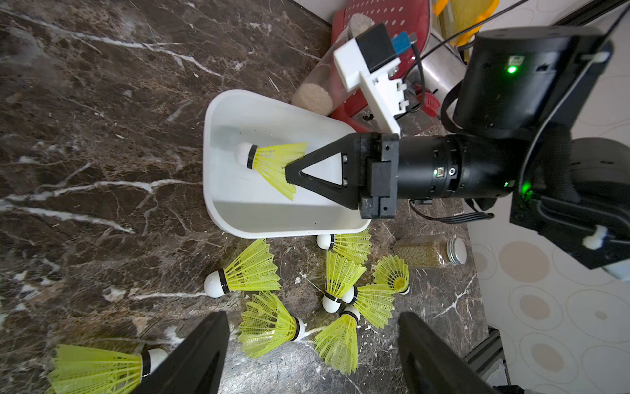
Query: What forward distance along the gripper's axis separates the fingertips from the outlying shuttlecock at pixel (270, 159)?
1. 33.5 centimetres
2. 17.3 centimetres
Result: 2. 17.3 centimetres
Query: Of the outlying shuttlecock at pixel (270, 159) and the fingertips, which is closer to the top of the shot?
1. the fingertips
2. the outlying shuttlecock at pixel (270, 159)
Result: 2. the outlying shuttlecock at pixel (270, 159)
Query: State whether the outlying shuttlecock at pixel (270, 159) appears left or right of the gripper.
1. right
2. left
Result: 2. left
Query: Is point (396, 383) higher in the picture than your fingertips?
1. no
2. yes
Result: 1. no
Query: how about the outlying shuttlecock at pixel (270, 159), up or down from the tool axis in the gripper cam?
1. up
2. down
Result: 1. up
